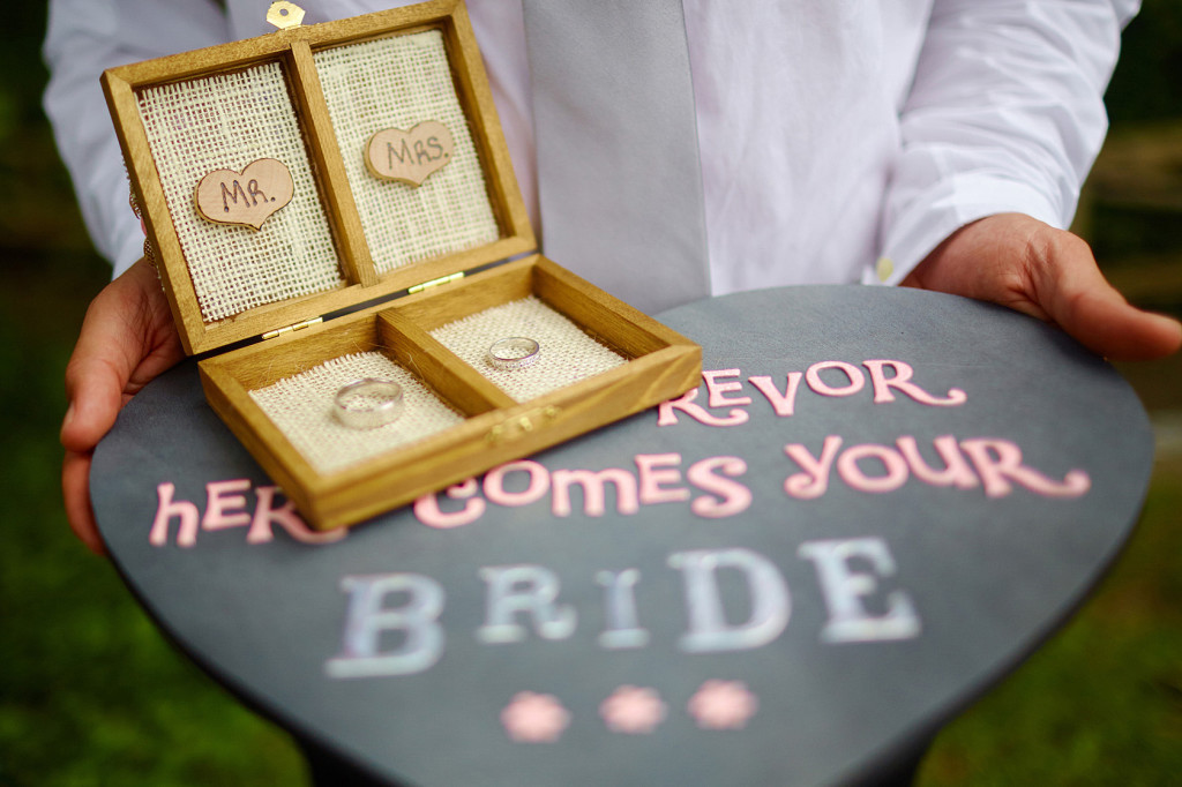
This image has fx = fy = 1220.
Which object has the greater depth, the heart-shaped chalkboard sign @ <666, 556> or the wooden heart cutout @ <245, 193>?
The wooden heart cutout.
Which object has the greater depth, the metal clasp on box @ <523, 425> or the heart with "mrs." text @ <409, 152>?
The heart with "mrs." text.
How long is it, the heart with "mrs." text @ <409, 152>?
3.2 cm.
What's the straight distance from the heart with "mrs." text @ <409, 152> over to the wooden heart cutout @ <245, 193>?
5.9 cm.
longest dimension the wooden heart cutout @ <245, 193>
3.2 cm.
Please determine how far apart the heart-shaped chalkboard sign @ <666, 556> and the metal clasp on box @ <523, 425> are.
6.0 cm.
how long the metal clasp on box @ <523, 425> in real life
2.4 cm.
